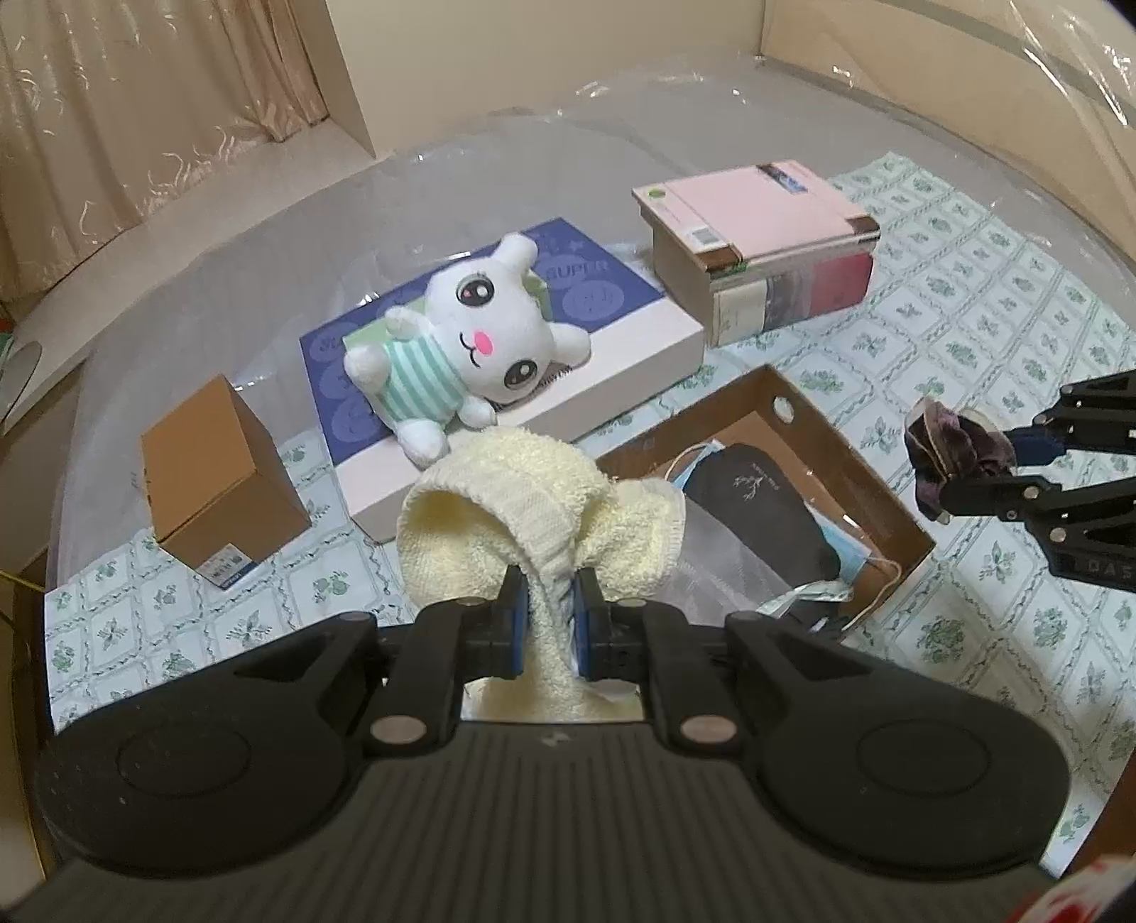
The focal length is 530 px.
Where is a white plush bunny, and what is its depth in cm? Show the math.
Position in the image: (483, 341)
Opposite edges: (374, 410), (535, 300)
Size in the image = √((535 - 374)² + (410 - 300)²) = 195 px
Physical size ≈ 15.4 cm
Distance from the camera = focal length · physical size / size in the image = 530 · 15.4 / 195 = 41.9 cm
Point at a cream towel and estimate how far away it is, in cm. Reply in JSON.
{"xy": [522, 498], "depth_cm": 14.3}
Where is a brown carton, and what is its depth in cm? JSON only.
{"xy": [222, 498], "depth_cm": 38.5}
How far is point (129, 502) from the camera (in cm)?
51.6
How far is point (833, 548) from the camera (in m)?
0.36
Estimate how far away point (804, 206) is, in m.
0.50
